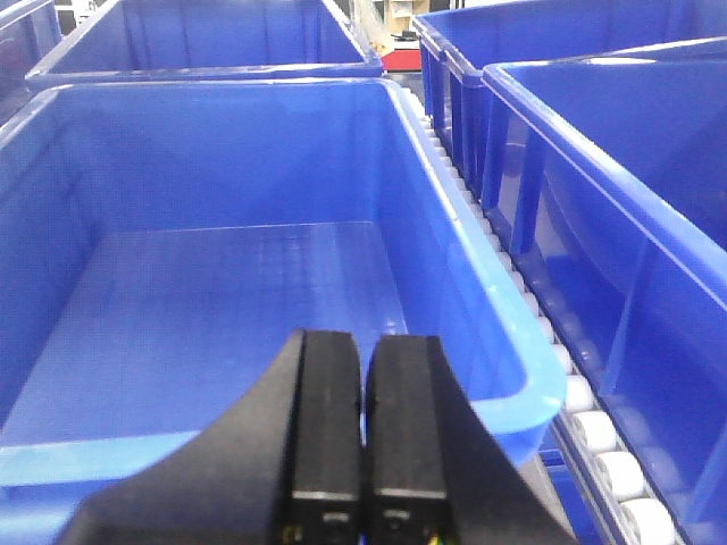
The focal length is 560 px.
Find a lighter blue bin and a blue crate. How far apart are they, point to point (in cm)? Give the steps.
Lighter blue bin: at (28, 22), depth ≈ 84.0 cm
Blue crate: at (134, 40), depth ≈ 97.4 cm
Offset across the image ≈ 10.9 cm
Depth offset = 97.4 − 84.0 = 13.4 cm
Distance = √(offset across the image² + depth offset²) = √(10.9² + 13.4²) = 17.3 cm
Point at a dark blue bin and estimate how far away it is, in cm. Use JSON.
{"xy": [604, 187], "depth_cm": 38.0}
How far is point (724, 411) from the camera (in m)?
0.296
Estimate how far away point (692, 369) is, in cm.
31.6
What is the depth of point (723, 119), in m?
0.634
